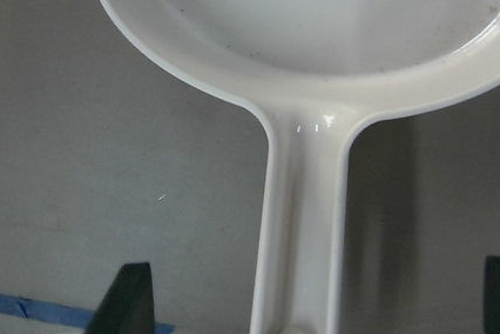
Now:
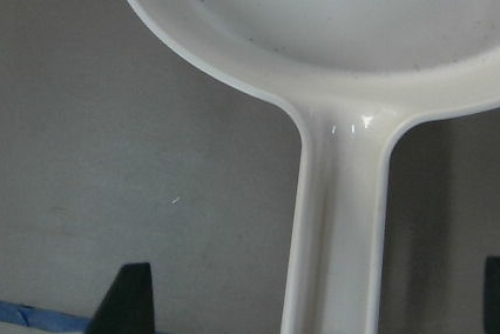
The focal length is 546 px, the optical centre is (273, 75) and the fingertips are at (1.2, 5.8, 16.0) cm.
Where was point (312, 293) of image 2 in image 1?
[283, 279]
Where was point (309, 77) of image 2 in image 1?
[280, 80]
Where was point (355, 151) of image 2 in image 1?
[318, 148]
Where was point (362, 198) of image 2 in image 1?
[324, 191]
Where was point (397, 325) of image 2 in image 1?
[371, 311]
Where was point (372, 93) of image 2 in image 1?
[335, 94]
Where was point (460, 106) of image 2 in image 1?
[416, 108]
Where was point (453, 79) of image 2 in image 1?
[415, 82]
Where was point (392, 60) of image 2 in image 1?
[359, 64]
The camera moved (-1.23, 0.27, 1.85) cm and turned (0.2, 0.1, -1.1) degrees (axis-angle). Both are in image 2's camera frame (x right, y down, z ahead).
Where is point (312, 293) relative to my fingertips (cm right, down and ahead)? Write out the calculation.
Same point in image 1: (283, 279)
Lens distortion: small
Corrected for the turn = (283, 279) rotated by (-0.2, -0.1, 1.1) degrees = (278, 281)
Shift in x = 278 - 312 = -34 px
Pixels from centre = 278 - 273 = 5 px
Depth = (focal length × move right - pixels from centre × move ahead) / shift = (546 × (-1.23) - 5 × 1.85) / (-34) = (-671.58 - 9.25) / (-34) = -680.83 / (-34) = 20.0 cm
Right of the camera = (x - centre x) × depth / focal length = (312 - 273) × 20.0 / 546 = 1.4 cm
Down from the camera = (y - centre y) × depth / focal length = (293 - 75) × 20.0 / 546 = 8.0 cm
Offset = (right, down, depth) - fingertips = (1.4, 8.0, 20.0) - (1.2, 5.8, 16.0) = (0.2, 2.2, 4.0) cm
Would the fingertips close on that exact spot? no
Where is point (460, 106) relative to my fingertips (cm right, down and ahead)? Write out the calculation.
Same point in image 1: (416, 108)
Lens distortion: small
Corrected for the turn = (416, 108) rotated by (-0.2, -0.1, 1.1) degrees = (414, 113)
Shift in x = 414 - 460 = -46 px
Pixels from centre = 414 - 273 = 141 px
Depth = (focal length × move right - pixels from centre × move ahead) / shift = (546 × (-1.23) - 141 × 1.85) / (-46) = (-671.58 - 260.85) / (-46) = -932.43 / (-46) = 20.3 cm
Right of the camera = (x - centre x) × depth / focal length = (460 - 273) × 20.3 / 546 = 7.0 cm
Down from the camera = (y - centre y) × depth / focal length = (106 - 75) × 20.3 / 546 = 1.2 cm
Offset = (right, down, depth) - fingertips = (7.0, 1.2, 20.3) - (1.2, 5.8, 16.0) = (5.8, -4.6, 4.3) cm
Would the fingertips close on that exact spot? no
